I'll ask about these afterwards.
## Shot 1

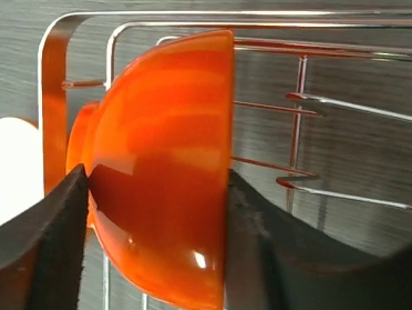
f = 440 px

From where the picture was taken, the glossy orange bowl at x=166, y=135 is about 133 millimeters away.
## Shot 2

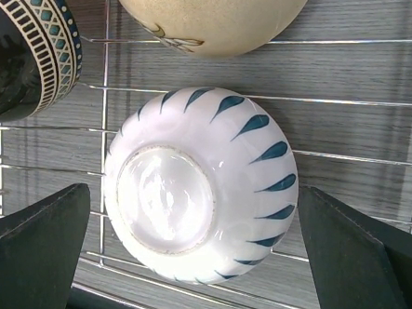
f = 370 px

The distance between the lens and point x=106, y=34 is 245 millimeters.
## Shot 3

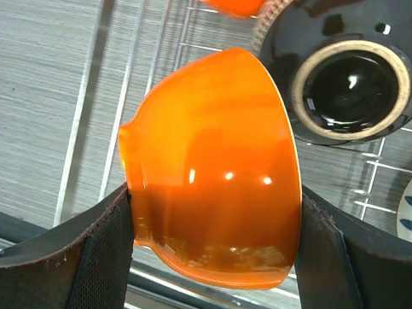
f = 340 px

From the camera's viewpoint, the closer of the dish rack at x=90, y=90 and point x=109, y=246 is point x=109, y=246.
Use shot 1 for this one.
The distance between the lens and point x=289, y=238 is 92 millimeters.
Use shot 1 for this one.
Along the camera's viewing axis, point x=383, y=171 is 220 millimeters out.
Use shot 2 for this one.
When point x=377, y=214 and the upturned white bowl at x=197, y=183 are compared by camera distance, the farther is point x=377, y=214.
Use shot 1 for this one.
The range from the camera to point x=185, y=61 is 140 millimeters.
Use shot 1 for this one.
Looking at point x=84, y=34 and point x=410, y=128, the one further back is point x=84, y=34.
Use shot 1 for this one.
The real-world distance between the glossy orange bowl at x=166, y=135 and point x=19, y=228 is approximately 54 millimeters.
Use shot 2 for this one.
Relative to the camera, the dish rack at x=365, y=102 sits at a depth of 192 millimeters.
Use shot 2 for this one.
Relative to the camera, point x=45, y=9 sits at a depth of 185 millimeters.
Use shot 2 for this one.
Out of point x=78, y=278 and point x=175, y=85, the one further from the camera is point x=78, y=278.
